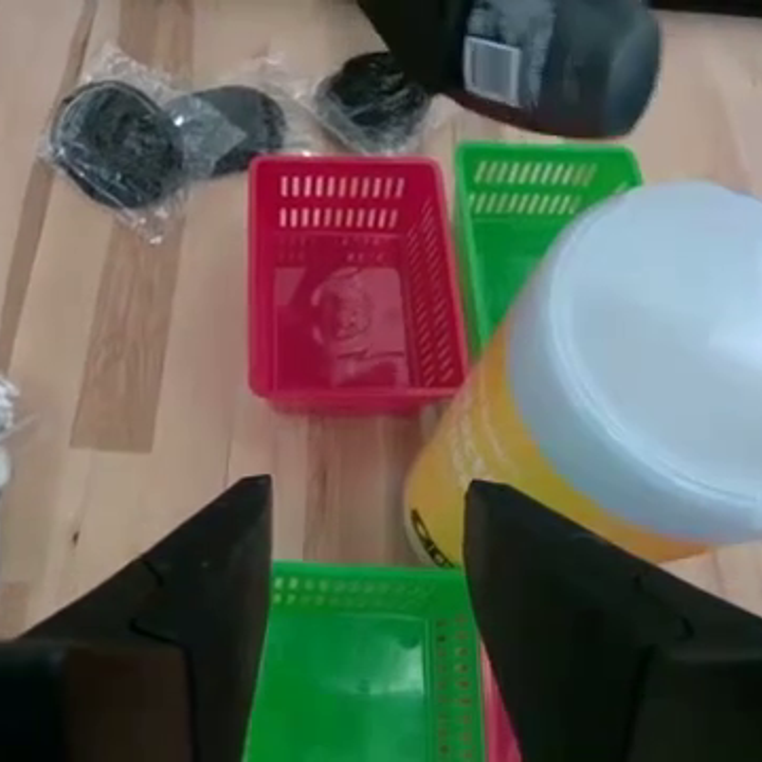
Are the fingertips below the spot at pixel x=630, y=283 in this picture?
yes

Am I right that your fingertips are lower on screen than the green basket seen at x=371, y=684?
no

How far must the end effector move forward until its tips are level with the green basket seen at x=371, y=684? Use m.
0.171

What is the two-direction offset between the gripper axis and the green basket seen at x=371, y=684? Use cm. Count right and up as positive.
[2.3, -20.6]

